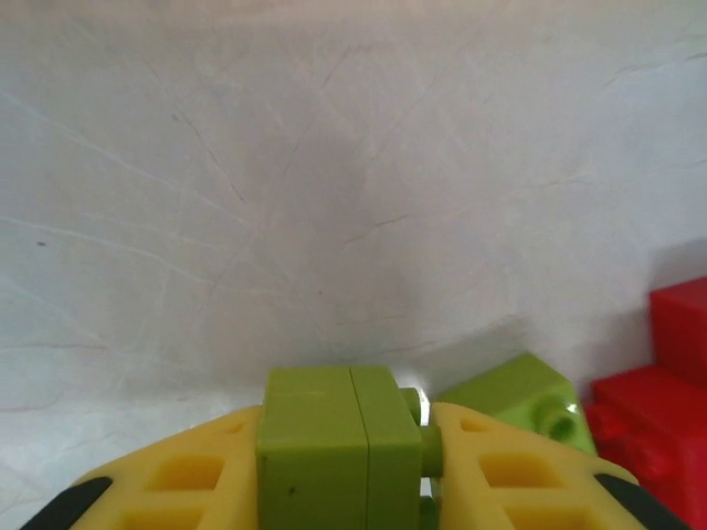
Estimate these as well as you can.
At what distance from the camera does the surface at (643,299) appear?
121 mm

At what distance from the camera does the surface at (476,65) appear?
105 mm

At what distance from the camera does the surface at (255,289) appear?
109 mm

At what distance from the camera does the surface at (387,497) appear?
72 mm

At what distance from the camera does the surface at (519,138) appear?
109 mm

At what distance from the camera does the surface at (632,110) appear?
111 mm

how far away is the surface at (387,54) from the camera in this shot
103 mm

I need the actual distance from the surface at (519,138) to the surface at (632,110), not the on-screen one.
31 mm

